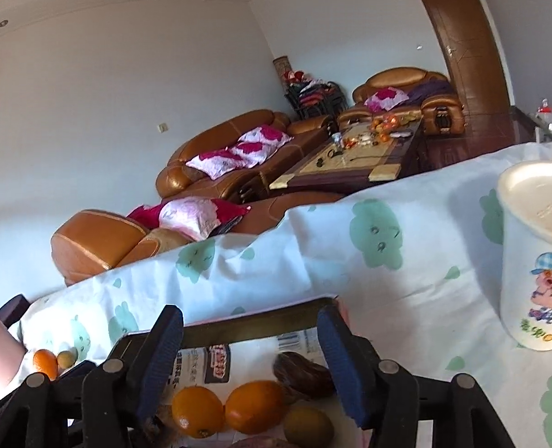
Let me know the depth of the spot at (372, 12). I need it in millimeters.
Roughly 2985 millimeters.

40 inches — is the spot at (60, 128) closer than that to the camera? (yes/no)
No.

